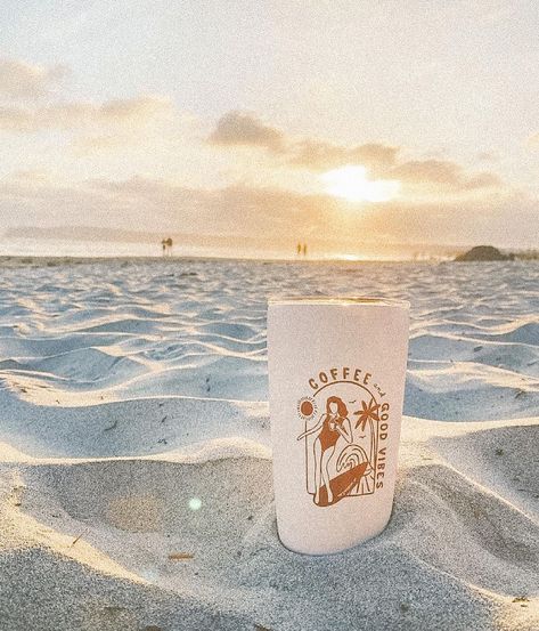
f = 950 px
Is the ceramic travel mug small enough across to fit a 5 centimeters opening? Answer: No
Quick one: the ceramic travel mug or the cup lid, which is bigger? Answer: ceramic travel mug
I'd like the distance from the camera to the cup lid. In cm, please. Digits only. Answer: 59.3
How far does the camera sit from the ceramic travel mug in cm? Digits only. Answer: 57.5
